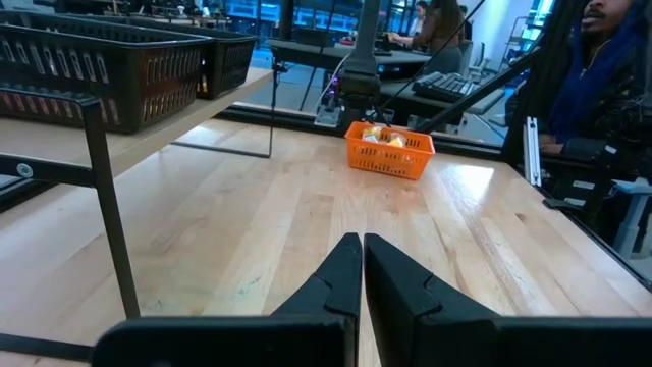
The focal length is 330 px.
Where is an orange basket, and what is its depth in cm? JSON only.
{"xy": [377, 157], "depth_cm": 57.6}
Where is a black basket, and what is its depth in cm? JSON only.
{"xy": [132, 65], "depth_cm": 18.0}
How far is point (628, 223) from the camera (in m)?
0.860
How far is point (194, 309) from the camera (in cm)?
27.9
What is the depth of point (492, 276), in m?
0.367
